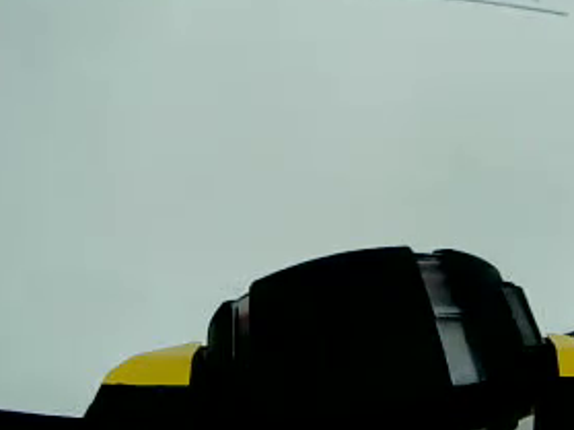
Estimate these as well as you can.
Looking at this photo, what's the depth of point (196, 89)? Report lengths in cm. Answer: The depth of point (196, 89) is 26 centimetres.
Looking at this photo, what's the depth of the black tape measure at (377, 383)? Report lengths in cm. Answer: The depth of the black tape measure at (377, 383) is 8 centimetres.
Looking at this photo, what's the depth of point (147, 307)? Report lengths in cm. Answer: The depth of point (147, 307) is 17 centimetres.
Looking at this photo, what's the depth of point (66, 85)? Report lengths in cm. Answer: The depth of point (66, 85) is 26 centimetres.
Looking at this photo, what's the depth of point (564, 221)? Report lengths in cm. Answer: The depth of point (564, 221) is 20 centimetres.
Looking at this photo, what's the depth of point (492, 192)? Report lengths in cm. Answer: The depth of point (492, 192) is 21 centimetres.
